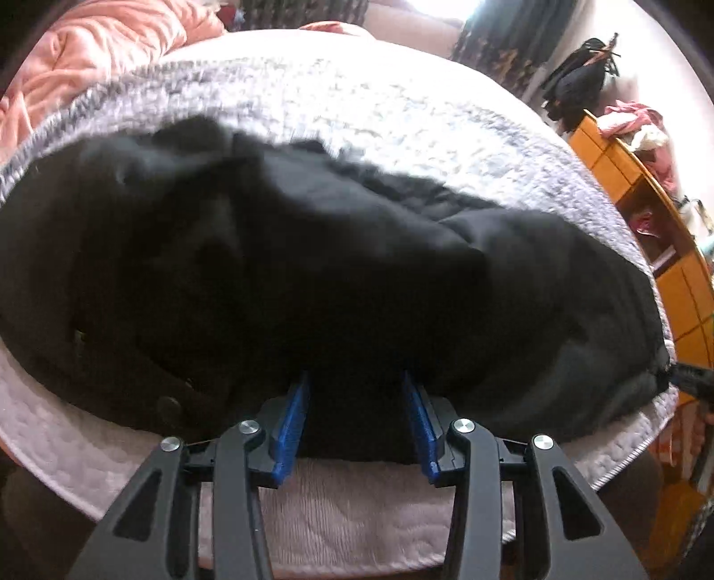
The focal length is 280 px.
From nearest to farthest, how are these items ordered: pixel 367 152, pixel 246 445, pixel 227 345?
pixel 246 445
pixel 227 345
pixel 367 152

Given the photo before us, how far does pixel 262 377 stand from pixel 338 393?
35mm

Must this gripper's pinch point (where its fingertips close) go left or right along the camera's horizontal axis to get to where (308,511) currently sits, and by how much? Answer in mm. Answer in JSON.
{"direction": "left", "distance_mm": 24}

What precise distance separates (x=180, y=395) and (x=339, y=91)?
16.12 inches

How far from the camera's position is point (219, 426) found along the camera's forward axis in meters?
0.110

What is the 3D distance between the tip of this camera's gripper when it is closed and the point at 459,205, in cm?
15.8

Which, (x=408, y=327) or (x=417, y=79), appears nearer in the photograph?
(x=408, y=327)

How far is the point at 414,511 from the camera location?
120 millimetres

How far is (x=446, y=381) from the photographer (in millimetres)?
120

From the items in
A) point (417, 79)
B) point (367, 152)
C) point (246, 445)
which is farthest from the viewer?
point (417, 79)

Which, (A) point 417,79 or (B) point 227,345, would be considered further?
(A) point 417,79

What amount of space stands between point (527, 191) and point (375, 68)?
43.2 centimetres

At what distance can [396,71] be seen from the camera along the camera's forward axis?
45.8 centimetres

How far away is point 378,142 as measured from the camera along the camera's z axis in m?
0.251

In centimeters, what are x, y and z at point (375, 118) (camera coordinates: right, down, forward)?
(2.4, -22.5, 27.9)

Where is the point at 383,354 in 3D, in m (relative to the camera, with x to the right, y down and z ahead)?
(0.012, 0.022, 0.117)

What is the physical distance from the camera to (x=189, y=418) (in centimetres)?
10.9

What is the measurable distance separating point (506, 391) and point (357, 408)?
3.07 inches

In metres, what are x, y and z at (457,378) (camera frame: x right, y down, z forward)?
(0.048, 0.035, 0.120)

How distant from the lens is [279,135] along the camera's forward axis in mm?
224

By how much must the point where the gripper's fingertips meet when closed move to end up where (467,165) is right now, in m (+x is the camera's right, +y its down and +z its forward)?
(0.130, -0.195, 0.140)

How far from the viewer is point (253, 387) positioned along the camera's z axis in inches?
4.52

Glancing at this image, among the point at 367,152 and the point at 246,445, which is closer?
the point at 246,445

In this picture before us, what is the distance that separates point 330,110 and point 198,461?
349mm

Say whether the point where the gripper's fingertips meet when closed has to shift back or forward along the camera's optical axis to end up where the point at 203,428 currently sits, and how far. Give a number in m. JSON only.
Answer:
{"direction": "back", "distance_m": 0.021}

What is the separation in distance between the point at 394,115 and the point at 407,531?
16.40 inches

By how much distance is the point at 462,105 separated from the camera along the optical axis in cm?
40.8
